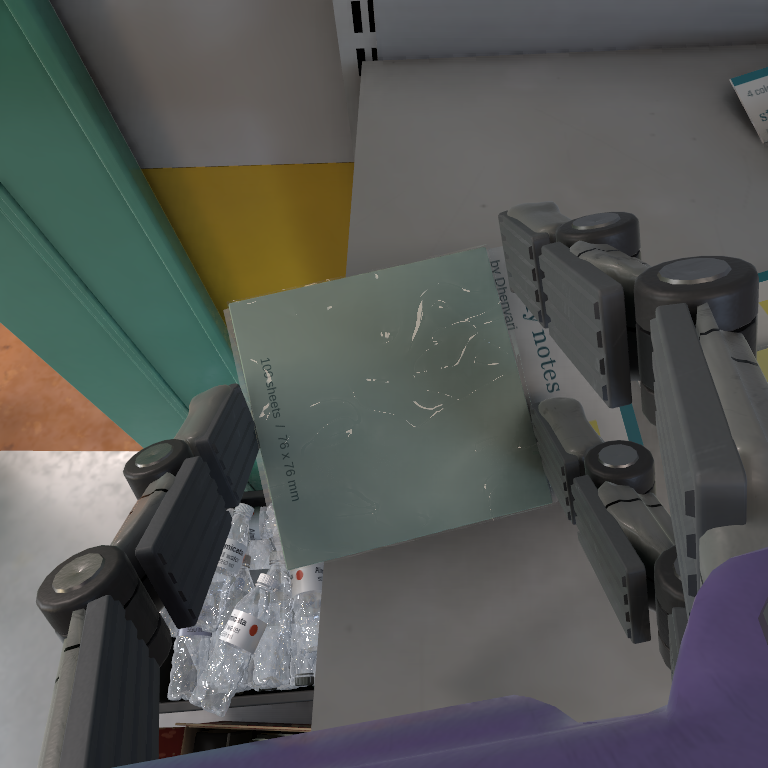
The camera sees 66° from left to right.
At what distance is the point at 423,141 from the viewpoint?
28.1cm

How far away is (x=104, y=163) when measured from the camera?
0.475 meters

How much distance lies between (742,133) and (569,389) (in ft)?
0.596

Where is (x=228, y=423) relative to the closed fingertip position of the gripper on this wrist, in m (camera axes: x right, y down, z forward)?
(-0.039, 0.003, 0.000)

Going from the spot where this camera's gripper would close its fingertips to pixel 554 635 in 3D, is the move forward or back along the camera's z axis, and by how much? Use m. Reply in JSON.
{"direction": "forward", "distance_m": 0.031}

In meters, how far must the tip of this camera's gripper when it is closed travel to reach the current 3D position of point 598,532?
0.056

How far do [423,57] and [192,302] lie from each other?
1.345 ft

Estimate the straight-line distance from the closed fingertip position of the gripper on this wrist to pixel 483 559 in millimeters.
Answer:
72

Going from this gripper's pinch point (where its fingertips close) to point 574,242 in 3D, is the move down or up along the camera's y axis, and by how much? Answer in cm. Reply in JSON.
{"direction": "up", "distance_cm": 3.3}

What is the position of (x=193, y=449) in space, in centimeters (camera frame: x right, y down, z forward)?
(-4.4, 1.5, 13.7)

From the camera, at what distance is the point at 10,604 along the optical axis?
1.336 metres

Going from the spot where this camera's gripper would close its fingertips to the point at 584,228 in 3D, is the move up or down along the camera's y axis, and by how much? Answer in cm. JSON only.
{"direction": "up", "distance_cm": 3.6}

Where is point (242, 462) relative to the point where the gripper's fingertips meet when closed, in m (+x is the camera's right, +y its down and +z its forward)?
(-0.036, 0.013, 0.005)

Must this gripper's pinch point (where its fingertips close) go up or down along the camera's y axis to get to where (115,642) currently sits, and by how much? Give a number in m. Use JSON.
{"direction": "down", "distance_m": 0.031}

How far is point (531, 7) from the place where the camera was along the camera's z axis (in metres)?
0.286

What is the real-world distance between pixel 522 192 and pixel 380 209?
2.49 inches

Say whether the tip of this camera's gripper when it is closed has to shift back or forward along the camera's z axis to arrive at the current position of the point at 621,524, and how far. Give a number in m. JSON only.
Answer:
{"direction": "back", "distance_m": 0.029}

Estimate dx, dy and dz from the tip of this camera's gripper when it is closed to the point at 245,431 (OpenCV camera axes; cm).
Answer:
(-3.7, 0.6, 1.2)

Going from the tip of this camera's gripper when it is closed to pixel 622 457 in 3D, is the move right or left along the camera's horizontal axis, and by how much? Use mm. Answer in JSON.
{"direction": "right", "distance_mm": 54}

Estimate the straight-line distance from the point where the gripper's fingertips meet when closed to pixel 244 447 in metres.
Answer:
0.038
